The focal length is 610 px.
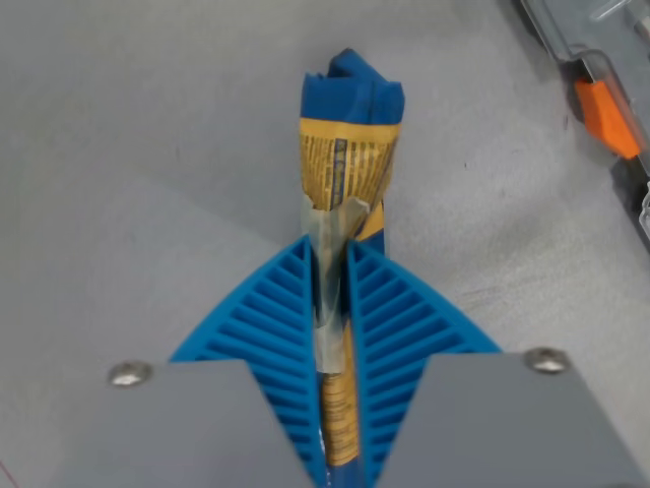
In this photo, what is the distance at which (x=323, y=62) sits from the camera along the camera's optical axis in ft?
0.636

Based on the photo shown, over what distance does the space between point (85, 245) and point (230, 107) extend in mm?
73

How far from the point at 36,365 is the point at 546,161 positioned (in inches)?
7.97

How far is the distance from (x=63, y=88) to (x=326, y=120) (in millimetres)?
102

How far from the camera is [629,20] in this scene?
17.1 centimetres

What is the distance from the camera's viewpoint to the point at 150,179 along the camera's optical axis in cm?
20.9

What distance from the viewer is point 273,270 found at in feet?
0.441

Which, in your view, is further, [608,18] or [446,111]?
[446,111]

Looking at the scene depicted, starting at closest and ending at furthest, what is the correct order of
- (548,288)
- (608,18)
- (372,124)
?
(372,124)
(608,18)
(548,288)

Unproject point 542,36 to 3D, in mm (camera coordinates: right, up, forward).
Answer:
(62, 62, 179)

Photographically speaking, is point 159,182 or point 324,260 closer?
point 324,260

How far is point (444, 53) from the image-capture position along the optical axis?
0.193m

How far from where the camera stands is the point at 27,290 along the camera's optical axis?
0.741 ft

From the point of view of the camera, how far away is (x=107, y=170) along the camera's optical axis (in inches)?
8.19

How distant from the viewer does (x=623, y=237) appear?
21.8 cm

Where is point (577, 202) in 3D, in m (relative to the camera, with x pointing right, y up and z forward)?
(0.086, 0.016, 0.213)

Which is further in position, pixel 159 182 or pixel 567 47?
pixel 159 182

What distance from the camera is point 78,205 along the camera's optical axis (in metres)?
0.213

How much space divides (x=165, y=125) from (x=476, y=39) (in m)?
0.103

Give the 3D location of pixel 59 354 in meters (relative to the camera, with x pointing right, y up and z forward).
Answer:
(-0.103, -0.040, 0.237)

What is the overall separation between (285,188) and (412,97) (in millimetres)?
52

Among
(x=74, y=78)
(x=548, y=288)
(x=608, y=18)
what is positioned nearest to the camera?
(x=608, y=18)

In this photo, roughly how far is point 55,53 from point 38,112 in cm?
2.0
